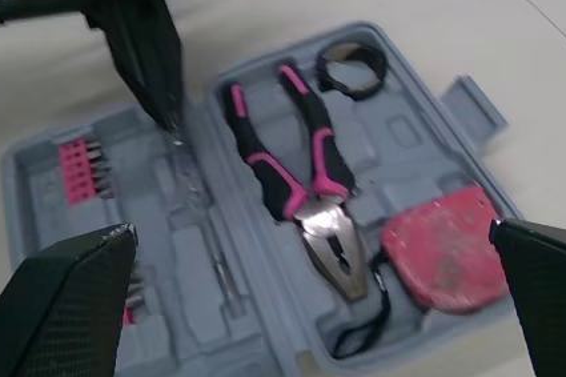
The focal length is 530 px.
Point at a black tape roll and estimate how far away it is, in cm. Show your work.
Position in the image: (345, 51)
Opposite edges: (318, 61), (383, 78)
Size in the image = √((383 − 318)² + (78 − 61)²) = 67 px
True size ≈ 4.1 cm
Depth = focal length × true size ÷ size in the image = 530 × 4.1 ÷ 67 = 32.4 cm
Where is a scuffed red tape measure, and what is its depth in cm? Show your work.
Position in the image: (440, 251)
Opposite edges: (428, 201), (471, 311)
Size in the image = √((471 − 428)² + (311 − 201)²) = 118 px
True size ≈ 5.7 cm
Depth = focal length × true size ÷ size in the image = 530 × 5.7 ÷ 118 = 25.6 cm
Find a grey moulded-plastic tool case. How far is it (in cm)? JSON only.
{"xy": [205, 367], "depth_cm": 24.2}
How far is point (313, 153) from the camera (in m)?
0.287
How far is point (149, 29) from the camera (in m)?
0.247
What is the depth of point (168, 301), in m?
0.259
